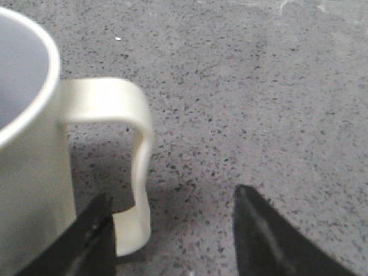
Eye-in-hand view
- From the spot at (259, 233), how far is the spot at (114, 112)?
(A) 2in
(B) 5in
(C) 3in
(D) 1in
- A
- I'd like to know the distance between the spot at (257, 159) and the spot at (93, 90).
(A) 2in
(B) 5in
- B
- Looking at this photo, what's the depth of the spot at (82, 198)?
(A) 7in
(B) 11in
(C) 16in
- A
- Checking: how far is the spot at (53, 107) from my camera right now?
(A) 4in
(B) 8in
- A
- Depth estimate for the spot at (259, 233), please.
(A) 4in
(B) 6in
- A
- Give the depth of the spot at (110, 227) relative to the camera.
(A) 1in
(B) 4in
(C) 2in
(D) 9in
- B
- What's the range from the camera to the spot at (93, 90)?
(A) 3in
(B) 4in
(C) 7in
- B
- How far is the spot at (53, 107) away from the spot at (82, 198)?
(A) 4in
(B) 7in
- A
